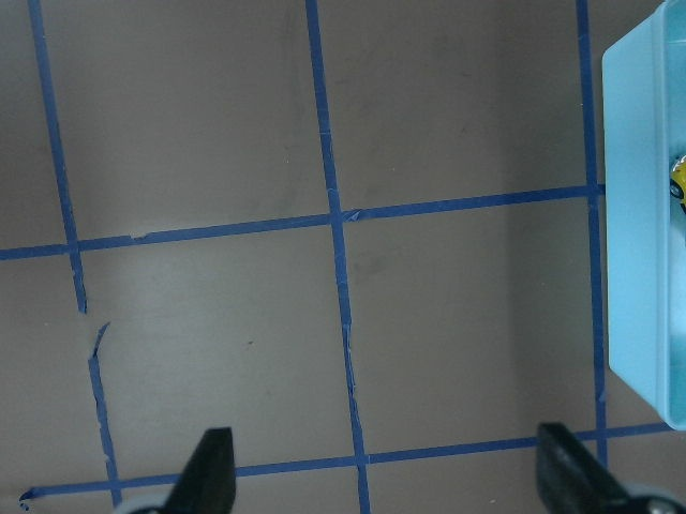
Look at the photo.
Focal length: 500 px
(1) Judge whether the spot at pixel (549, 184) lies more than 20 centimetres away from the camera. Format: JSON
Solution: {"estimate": true}
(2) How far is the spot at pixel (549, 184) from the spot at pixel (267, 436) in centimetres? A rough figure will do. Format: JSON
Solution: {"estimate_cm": 36}
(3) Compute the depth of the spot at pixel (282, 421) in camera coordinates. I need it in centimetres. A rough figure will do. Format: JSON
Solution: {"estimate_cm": 49}
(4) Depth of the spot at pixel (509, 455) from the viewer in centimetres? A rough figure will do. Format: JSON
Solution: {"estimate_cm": 49}
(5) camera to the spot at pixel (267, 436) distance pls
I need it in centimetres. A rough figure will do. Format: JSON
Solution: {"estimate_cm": 49}
